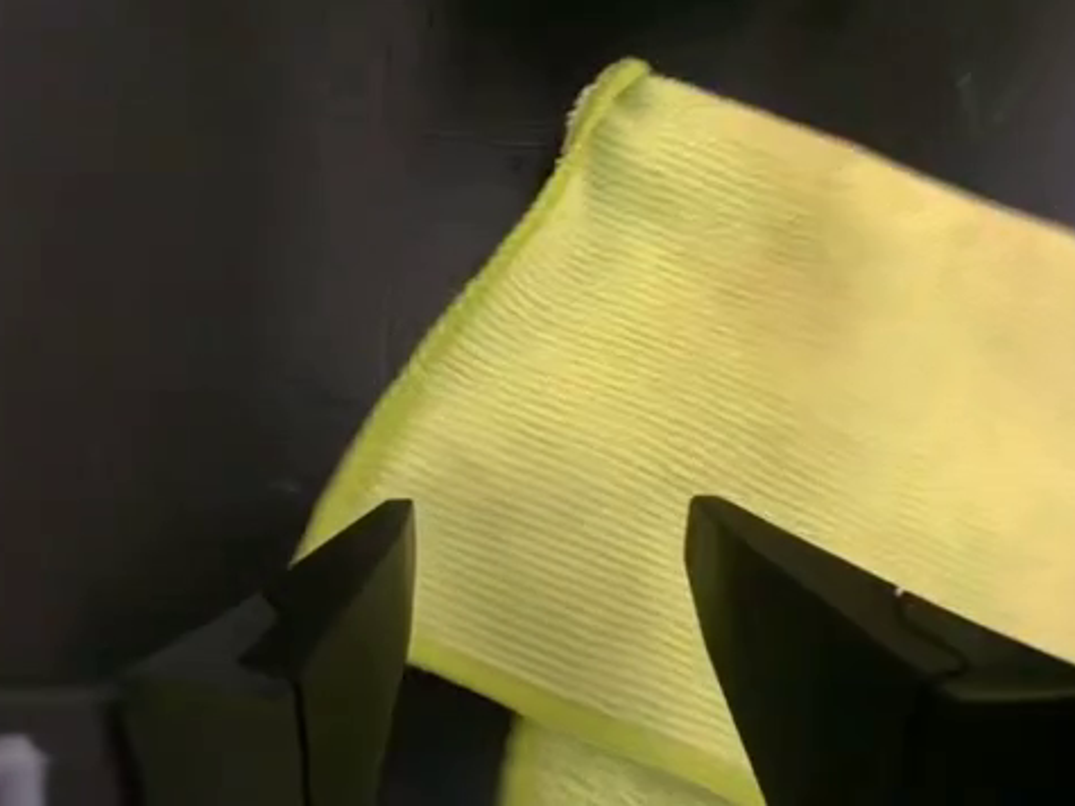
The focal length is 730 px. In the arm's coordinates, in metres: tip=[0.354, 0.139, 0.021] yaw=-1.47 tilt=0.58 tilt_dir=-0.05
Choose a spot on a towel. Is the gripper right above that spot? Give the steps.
Towel: pixel (759, 327)
Spot straight below the gripper: (522, 532)
Offset right in the image ~ 0.047 m
Offset up in the image ~ 0.040 m
Image right, in the arm's axes = (cos(yaw), sin(yaw)) = (cos(-1.47), sin(-1.47)) = (0.101, -0.995)
Image up, in the arm's axes = (-sin(yaw), cos(yaw)) = (0.995, 0.101)
Move = offset right * image right + offset up * image up = 0.047 * (0.101, -0.995) + 0.040 * (0.995, 0.101) = (0.045, -0.043) m
Goal = tip + move = (0.354, 0.139) + (0.045, -0.043) = (0.399, 0.096) m
Distance to move = sqrt(0.045**2 + (-0.043)**2) = 0.062 m
Lined up (within 0.02 m)? 0.062 >= 0.02, so no
